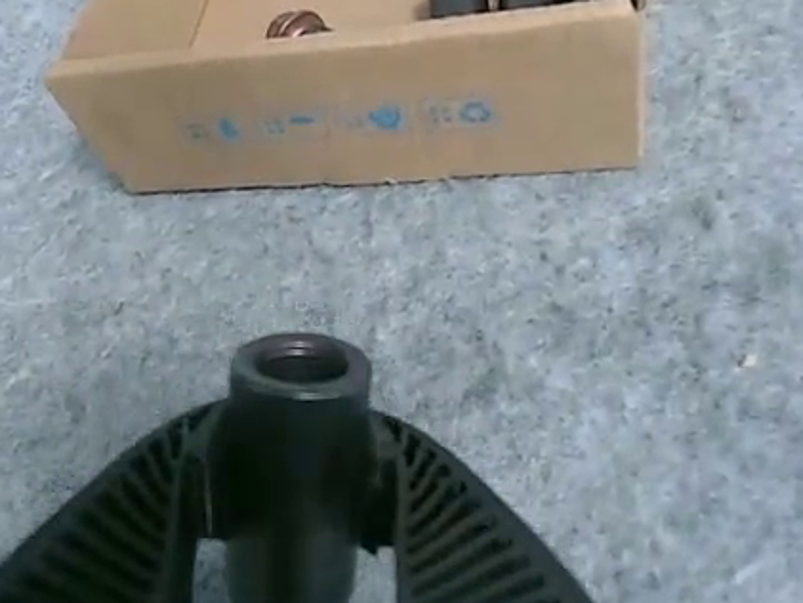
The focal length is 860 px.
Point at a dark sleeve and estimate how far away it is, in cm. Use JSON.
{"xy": [302, 478], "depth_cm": 11.3}
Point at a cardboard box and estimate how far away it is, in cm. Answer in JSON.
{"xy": [357, 119], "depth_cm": 22.1}
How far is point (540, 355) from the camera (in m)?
0.197
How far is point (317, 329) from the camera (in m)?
0.222
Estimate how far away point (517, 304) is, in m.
0.207
